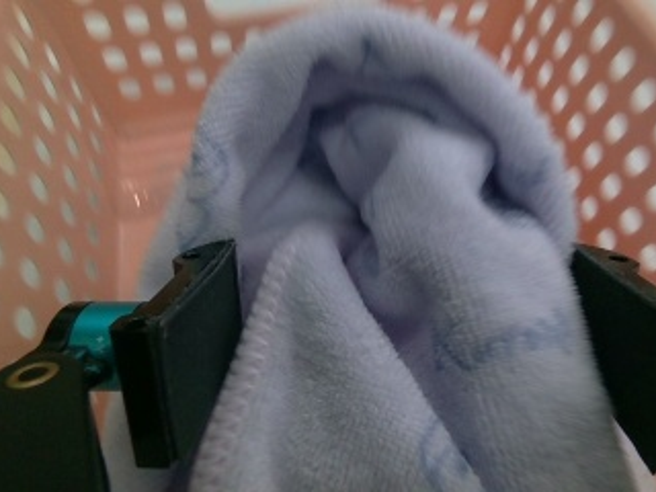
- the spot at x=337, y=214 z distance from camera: 0.11m
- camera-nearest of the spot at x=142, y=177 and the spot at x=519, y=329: the spot at x=519, y=329
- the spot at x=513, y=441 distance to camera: 0.07m
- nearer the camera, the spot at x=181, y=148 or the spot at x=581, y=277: the spot at x=581, y=277
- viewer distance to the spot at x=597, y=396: 0.08m
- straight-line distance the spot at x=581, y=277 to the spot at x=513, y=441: 0.04m
